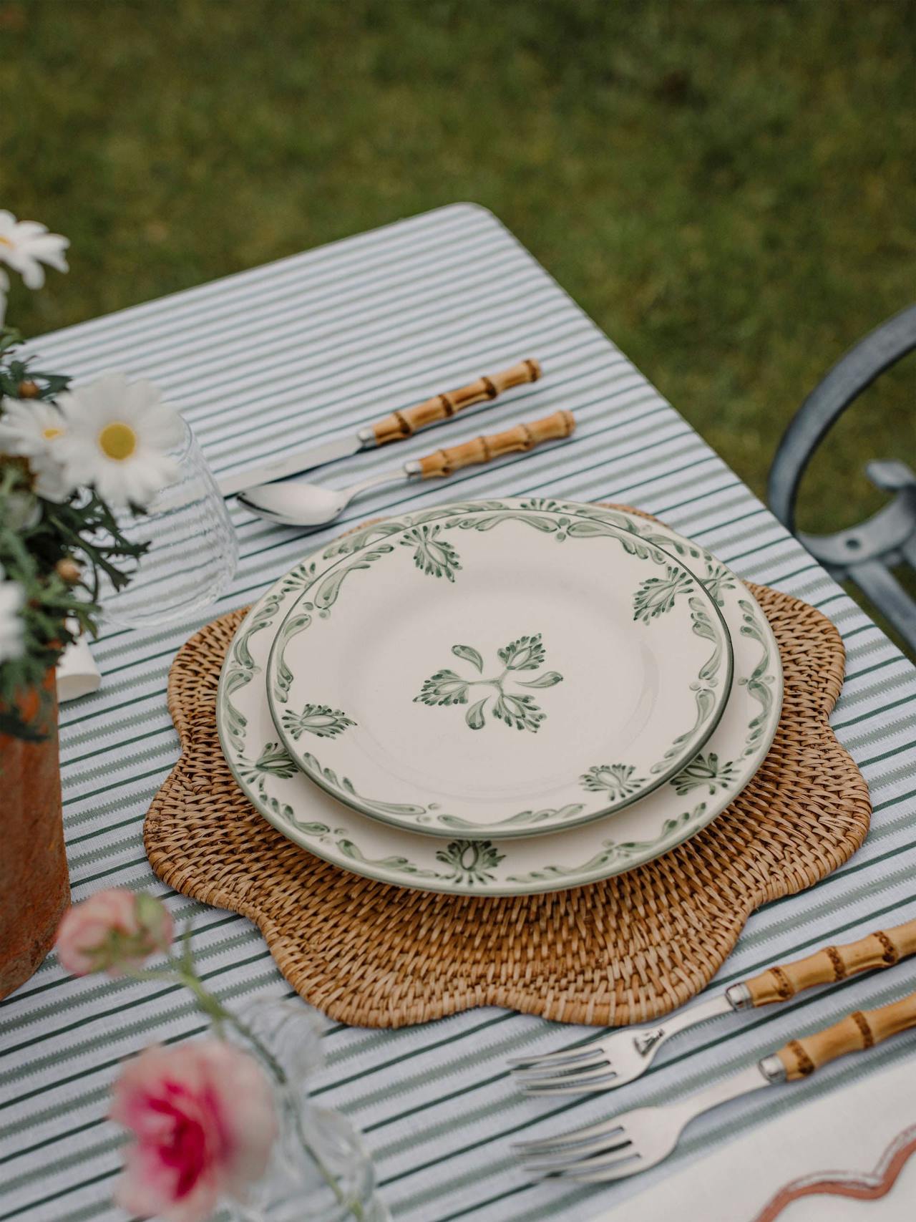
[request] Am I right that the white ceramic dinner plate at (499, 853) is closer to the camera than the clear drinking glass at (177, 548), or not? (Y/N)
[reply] Y
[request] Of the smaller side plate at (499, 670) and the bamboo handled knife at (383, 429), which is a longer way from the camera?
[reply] bamboo handled knife
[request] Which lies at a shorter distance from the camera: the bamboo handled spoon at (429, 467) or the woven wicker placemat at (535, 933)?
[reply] woven wicker placemat
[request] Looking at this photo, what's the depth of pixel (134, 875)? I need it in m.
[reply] 0.922
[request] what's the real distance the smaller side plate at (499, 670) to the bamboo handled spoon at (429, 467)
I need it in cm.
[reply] 20.6
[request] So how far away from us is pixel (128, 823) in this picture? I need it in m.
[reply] 0.948
